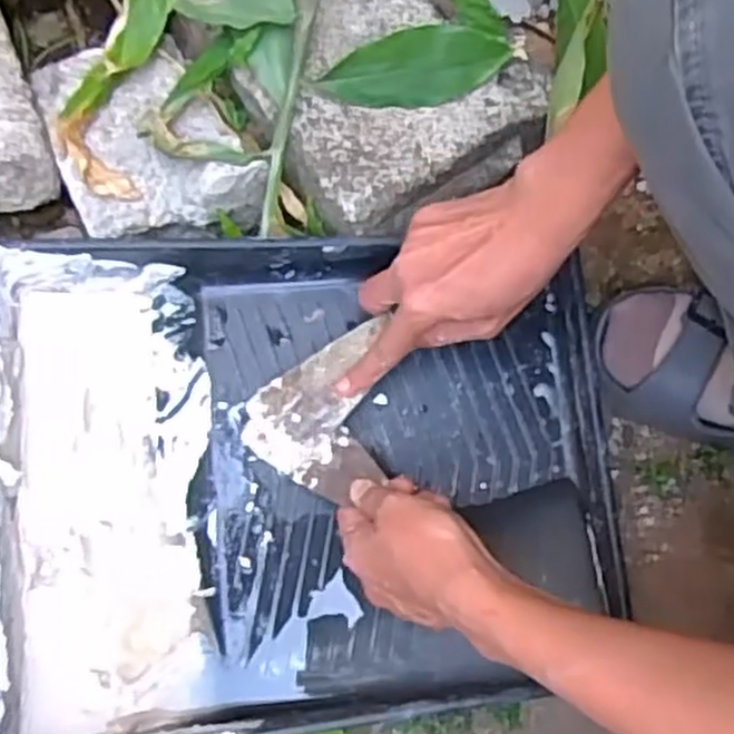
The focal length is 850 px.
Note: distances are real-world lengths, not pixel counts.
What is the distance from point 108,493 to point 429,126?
0.990 ft

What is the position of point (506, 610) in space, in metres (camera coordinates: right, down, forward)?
(0.060, 0.105, 0.363)

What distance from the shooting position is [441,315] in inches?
18.03

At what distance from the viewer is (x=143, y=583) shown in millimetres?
505

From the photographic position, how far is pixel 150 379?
0.540 meters

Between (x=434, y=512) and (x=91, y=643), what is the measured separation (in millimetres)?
222

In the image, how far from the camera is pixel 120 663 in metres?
0.491

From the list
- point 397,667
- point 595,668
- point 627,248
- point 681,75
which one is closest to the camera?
point 681,75

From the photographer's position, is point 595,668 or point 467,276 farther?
point 467,276

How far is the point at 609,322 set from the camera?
544 mm

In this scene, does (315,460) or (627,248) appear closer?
(315,460)

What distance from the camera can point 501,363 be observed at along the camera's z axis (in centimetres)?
54.9

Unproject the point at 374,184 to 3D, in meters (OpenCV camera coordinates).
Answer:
(0.005, -0.112, 0.526)

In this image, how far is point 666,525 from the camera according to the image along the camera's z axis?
56.2 cm

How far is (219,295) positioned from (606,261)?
10.71 inches

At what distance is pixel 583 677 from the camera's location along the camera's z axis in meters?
0.323

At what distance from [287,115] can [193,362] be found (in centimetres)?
16.4

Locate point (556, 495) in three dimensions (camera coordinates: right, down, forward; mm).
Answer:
(121, 82, 538)

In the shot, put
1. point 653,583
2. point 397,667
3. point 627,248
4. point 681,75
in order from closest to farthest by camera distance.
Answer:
point 681,75 → point 397,667 → point 653,583 → point 627,248

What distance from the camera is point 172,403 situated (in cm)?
53.5

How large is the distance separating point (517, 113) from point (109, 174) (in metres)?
0.266

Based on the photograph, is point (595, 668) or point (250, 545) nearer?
point (595, 668)

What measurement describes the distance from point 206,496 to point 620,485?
276mm
